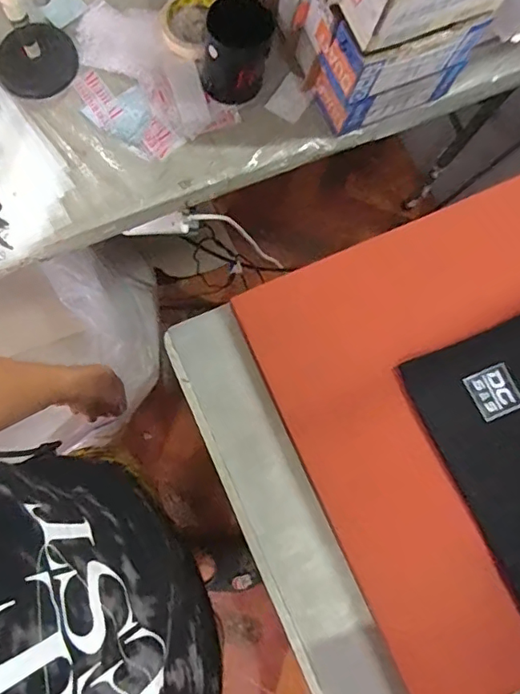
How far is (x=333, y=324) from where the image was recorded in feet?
1.636

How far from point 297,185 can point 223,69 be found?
0.894 metres

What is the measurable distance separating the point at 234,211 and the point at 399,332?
3.524 feet

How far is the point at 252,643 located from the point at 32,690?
1.254 m

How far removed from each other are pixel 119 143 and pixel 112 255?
508 mm

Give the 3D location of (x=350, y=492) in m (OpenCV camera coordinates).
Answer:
(0.077, 0.129, 0.498)

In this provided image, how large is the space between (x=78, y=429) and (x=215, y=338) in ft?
1.519

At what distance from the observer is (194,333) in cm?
51.1

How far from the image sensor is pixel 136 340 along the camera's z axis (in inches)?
39.47

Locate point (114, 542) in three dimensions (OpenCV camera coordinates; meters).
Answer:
(-0.107, 0.141, 0.380)

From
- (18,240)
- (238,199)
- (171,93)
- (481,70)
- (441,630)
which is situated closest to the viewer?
(441,630)

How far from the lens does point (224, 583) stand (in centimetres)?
127.1

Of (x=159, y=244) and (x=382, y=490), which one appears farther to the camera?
(x=159, y=244)

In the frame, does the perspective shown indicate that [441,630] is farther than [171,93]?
No

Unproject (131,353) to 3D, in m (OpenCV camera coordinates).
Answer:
(-0.244, 0.010, 0.981)

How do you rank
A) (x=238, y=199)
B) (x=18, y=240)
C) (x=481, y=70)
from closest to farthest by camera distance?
(x=18, y=240) < (x=481, y=70) < (x=238, y=199)

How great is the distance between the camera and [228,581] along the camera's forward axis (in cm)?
127.0

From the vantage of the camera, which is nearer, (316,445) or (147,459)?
(316,445)

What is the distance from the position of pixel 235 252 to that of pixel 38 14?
0.489 meters

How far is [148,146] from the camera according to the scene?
691 millimetres

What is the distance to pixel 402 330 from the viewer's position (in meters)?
0.503

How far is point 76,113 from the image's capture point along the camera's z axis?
0.692 metres

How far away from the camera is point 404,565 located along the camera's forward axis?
0.487 m
